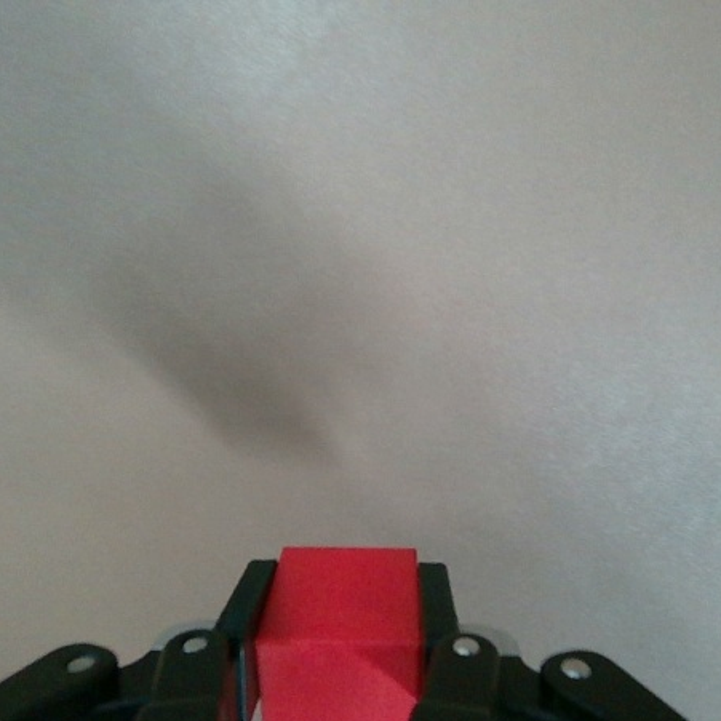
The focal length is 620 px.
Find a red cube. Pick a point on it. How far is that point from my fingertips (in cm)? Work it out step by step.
Where the fingertips would meet: pixel (346, 624), depth ~ 16.4 cm
Red cube: pixel (339, 640), depth ~ 12.2 cm
Forward = object depth - fingertip depth = 12.2 - 16.4 = -4.2 cm
Right of the fingertips ~ 0.1 cm
Down from the fingertips ~ -1.3 cm
Straight-line distance = sqrt(forward**2 + right**2 + down**2) = sqrt((-4.2)**2 + 0.1**2 + (-1.3)**2) = 4.4 cm
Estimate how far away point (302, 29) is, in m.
0.206
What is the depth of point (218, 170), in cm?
21.8
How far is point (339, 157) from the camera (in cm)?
21.3
